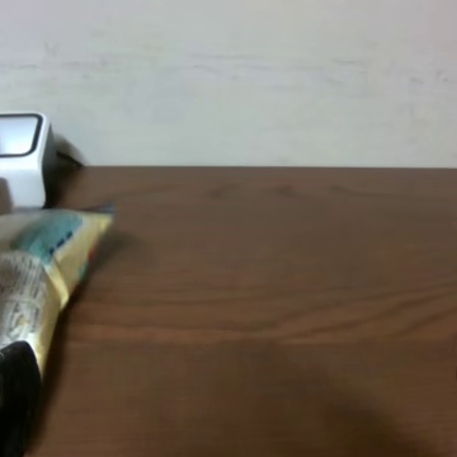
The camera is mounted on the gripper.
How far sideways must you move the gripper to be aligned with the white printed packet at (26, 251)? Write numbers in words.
Left one hundred sixty-three millimetres
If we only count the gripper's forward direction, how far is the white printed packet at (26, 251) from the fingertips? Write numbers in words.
One hundred ninety-nine millimetres
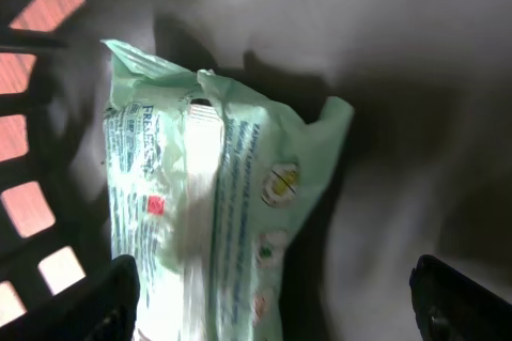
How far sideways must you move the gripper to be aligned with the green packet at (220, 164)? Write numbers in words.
Left eleven millimetres
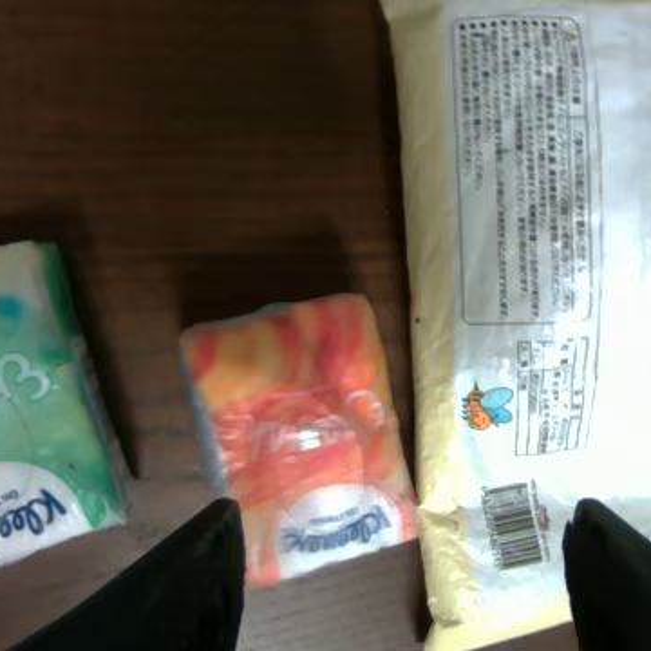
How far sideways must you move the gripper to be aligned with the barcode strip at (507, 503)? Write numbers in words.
Right thirty-four millimetres
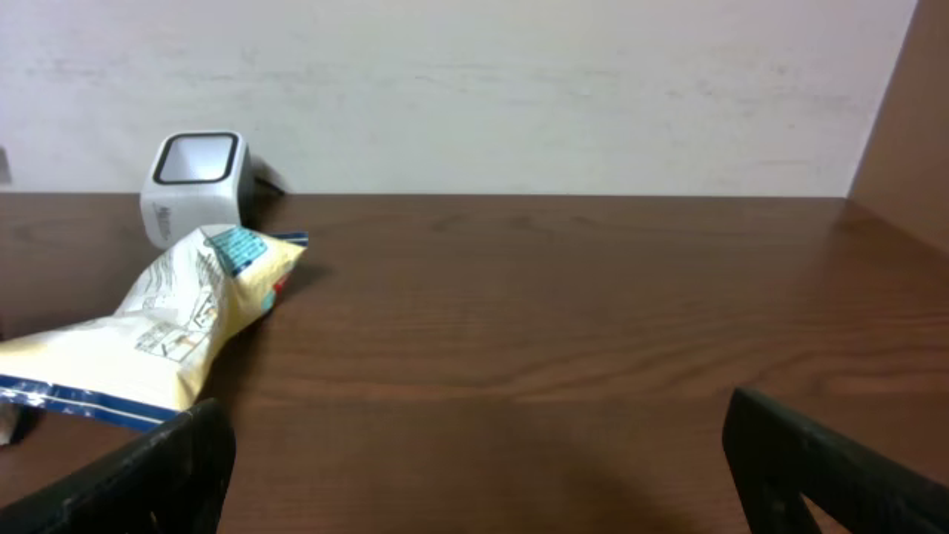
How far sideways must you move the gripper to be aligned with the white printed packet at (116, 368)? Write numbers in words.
Left one hundred ninety-seven millimetres
